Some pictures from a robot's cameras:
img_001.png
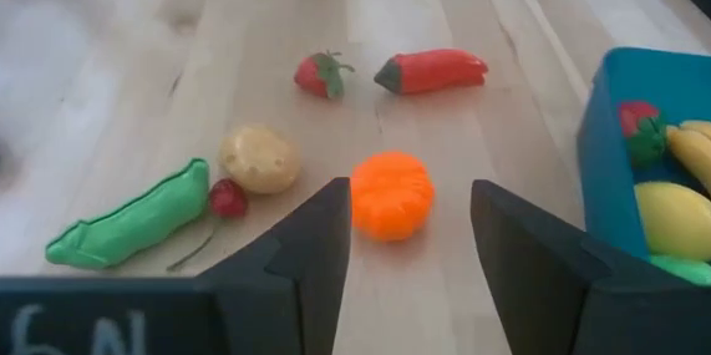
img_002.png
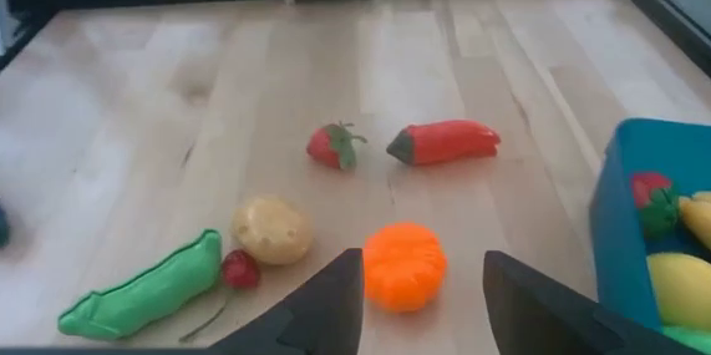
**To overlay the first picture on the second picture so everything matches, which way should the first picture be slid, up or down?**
down

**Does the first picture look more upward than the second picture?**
no

